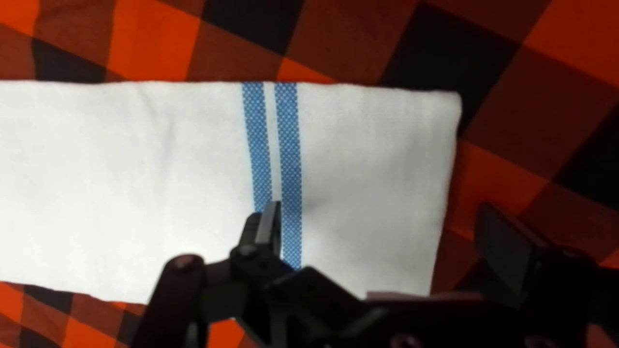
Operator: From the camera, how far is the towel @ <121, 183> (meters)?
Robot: 0.197
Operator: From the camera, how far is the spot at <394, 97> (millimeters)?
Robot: 145
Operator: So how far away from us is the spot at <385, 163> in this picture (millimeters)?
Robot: 158
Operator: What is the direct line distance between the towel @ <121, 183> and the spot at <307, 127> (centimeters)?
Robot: 11.3
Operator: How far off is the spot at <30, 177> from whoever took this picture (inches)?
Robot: 8.3
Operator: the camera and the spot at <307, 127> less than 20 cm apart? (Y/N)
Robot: Y
